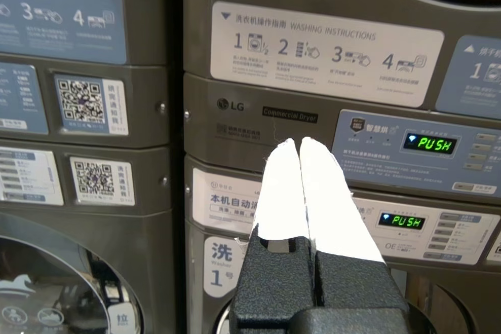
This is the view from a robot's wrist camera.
the QR label at (102,176) span across: 9.6 cm
the label reading LG Commercial Dryer at (329,56) physical width: 9.4 cm
the label reading LG Commercial Dryer at (329,56) span: 28.2 cm
distance camera to the QR label at (102,176): 54.9 cm
